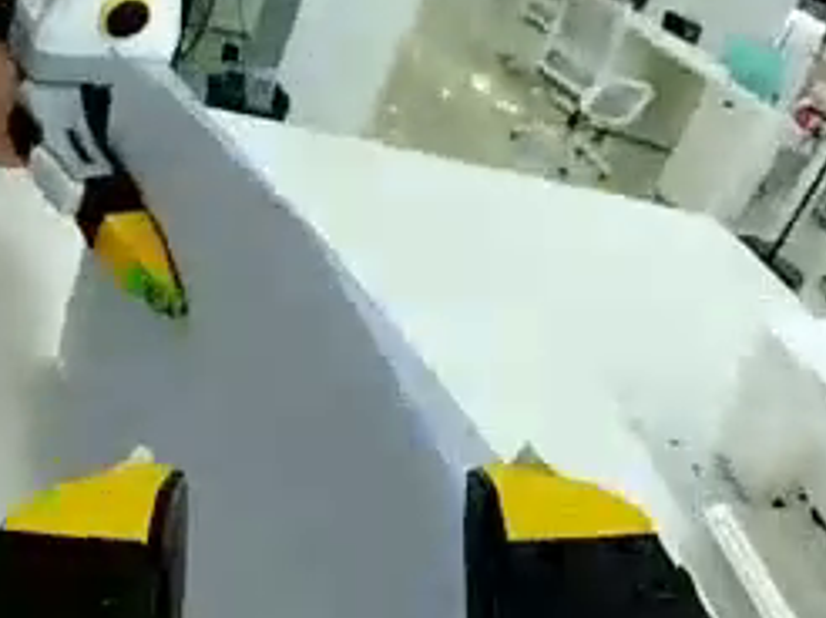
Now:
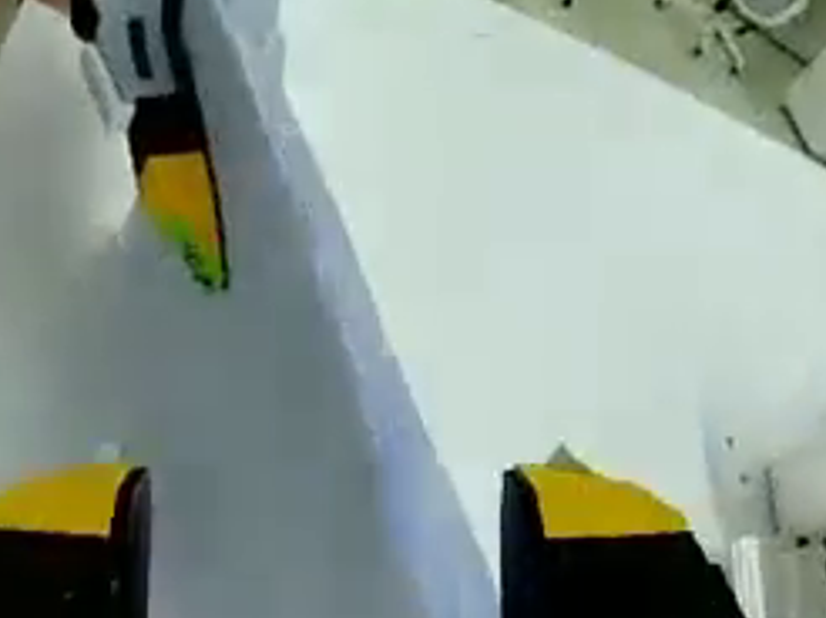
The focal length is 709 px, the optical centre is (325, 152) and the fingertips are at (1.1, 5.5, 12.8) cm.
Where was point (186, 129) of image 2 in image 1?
[129, 199]
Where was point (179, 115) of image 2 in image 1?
[122, 190]
